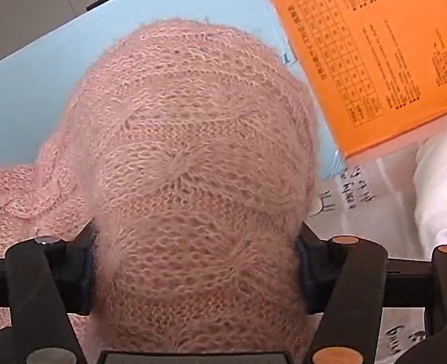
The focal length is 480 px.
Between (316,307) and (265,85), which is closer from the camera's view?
(316,307)

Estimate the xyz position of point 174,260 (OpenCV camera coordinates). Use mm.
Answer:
(-10, 17, 102)

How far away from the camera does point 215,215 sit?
0.108 m

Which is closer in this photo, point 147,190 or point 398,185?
point 147,190

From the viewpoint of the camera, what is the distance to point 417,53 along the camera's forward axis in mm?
507

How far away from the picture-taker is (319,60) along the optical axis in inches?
20.91

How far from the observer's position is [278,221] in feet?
0.373

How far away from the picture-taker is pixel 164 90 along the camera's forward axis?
0.127 m

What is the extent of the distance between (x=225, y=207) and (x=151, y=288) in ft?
0.080

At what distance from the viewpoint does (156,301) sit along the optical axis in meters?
0.100

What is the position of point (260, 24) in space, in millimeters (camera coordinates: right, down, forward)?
(38, -155, 469)

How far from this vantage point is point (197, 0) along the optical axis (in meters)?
0.455

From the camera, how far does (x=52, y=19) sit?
3993 millimetres

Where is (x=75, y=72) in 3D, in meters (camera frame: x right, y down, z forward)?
(-0.146, -0.106, 0.457)

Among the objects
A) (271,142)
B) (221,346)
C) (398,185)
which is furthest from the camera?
(398,185)

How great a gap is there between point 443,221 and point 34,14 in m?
4.400

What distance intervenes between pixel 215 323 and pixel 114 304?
2.2 centimetres

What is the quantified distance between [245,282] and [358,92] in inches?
18.79

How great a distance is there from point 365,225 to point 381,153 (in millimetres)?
190

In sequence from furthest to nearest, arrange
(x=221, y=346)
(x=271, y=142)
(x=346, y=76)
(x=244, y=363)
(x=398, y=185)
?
(x=346, y=76) > (x=398, y=185) > (x=271, y=142) > (x=221, y=346) > (x=244, y=363)

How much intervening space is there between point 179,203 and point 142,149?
0.060 ft

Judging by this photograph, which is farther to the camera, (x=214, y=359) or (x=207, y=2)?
(x=207, y=2)

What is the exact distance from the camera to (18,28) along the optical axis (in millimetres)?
4026
